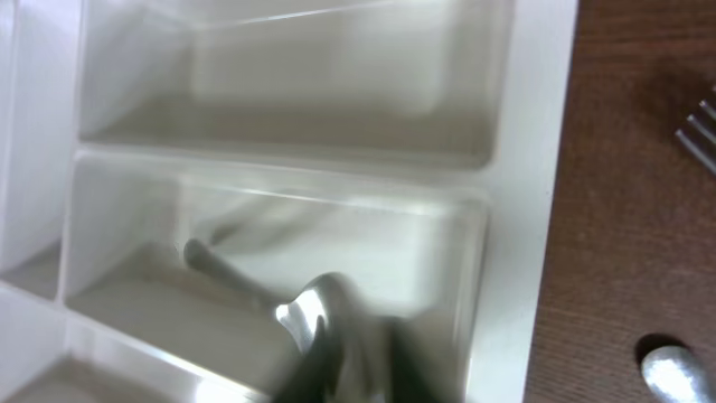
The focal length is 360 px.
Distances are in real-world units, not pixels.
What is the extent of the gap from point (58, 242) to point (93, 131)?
0.11m

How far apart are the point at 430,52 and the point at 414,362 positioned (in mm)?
155

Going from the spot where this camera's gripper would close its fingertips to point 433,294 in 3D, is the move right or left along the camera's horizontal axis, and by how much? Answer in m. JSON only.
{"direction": "right", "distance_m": 0.038}

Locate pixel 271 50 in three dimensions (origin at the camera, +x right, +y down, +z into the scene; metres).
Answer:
(-0.051, -0.091, 0.220)

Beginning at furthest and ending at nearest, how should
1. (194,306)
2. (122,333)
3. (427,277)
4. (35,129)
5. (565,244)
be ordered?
(35,129) → (194,306) → (122,333) → (427,277) → (565,244)

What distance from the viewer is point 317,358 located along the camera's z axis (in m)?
0.08

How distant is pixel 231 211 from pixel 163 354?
8.7 centimetres

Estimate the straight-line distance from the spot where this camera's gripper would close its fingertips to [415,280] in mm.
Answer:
89

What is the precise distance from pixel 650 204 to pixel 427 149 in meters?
0.09

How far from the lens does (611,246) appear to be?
146 mm

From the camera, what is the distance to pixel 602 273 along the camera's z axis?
147mm

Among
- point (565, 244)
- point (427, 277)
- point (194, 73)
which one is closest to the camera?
point (565, 244)

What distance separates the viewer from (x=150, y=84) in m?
0.25

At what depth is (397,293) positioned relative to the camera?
0.594 ft

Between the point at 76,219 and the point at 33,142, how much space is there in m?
0.09

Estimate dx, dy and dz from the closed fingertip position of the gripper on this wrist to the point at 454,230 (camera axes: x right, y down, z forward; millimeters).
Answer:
(47, -21, 76)

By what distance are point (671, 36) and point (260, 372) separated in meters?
0.22

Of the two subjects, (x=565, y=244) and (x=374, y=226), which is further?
(x=374, y=226)

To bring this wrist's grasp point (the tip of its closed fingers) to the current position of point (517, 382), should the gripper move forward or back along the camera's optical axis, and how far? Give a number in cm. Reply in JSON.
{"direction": "forward", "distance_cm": 2.1}

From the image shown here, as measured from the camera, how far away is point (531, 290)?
11.5 cm

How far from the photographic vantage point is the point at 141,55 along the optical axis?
24.3cm

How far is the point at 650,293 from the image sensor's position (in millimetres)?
140

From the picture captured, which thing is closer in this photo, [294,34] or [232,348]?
[232,348]

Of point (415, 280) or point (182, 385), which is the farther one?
point (182, 385)

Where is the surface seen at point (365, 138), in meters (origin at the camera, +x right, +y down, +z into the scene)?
(0.006, -0.032, 0.191)

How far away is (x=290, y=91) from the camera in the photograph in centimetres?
21.2

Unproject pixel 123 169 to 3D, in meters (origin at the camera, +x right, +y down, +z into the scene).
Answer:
(-0.159, -0.021, 0.248)
